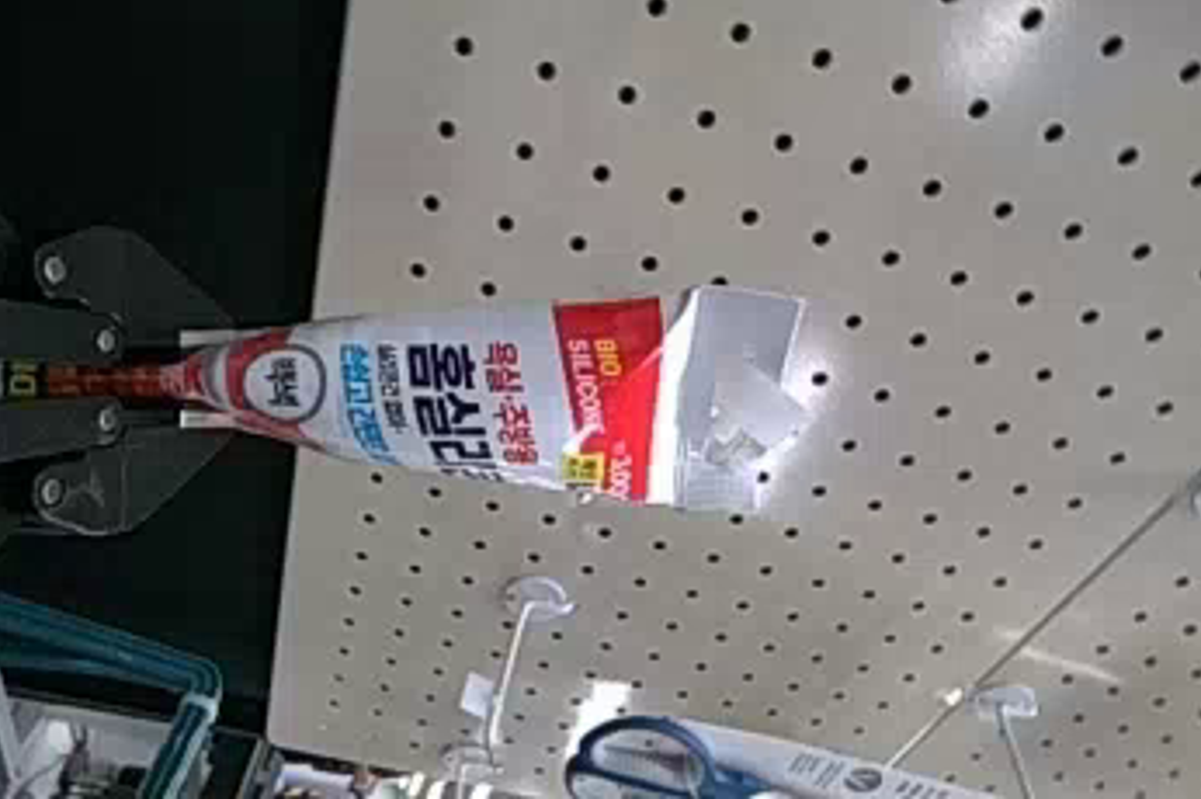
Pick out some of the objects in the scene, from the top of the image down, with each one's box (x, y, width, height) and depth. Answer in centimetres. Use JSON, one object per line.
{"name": "white pegboard hook", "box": [448, 577, 128, 198], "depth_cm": 40.4}
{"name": "white pegboard hook", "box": [972, 684, 66, 115], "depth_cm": 42.6}

